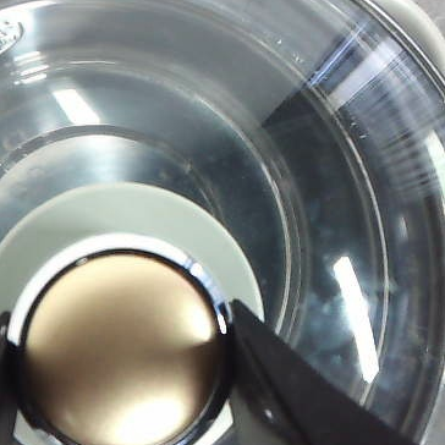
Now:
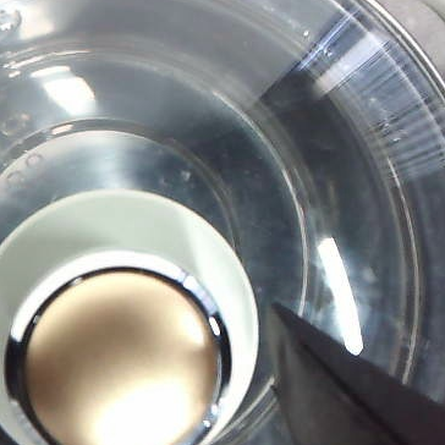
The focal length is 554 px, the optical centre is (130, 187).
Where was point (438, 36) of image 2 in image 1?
hidden
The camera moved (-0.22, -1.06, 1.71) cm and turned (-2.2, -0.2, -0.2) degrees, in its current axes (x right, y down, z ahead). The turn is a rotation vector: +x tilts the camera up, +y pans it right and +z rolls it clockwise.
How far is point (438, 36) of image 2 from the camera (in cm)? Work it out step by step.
Same point in image 1: hidden, so can't triangulate
Depth ~ 31.6 cm
